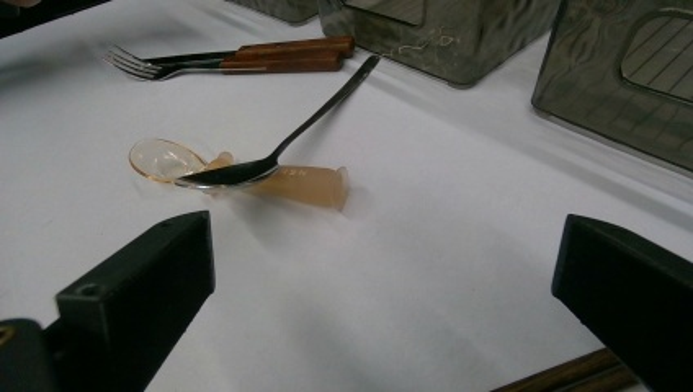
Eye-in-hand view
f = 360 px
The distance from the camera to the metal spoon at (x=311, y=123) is 8 inches.
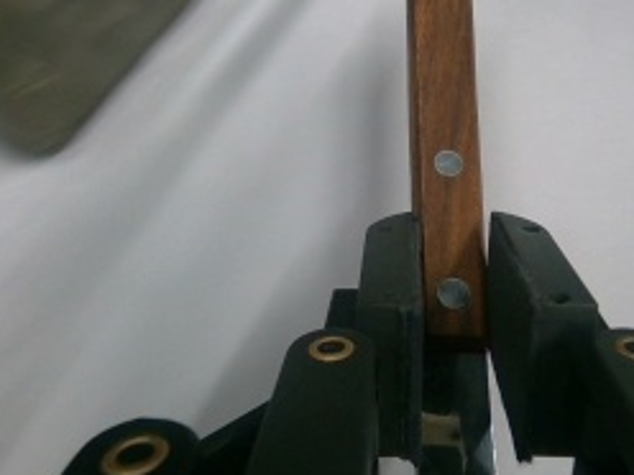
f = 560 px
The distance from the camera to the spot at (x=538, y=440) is 3 inches.
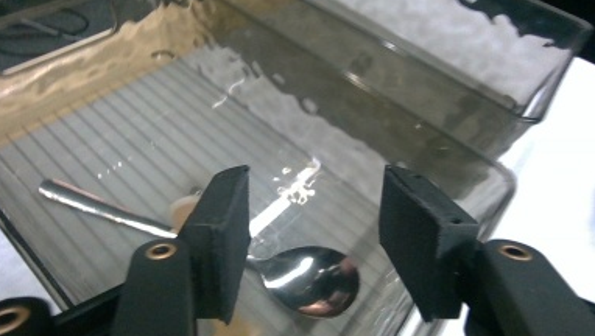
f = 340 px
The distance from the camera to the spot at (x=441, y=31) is 12 inches.
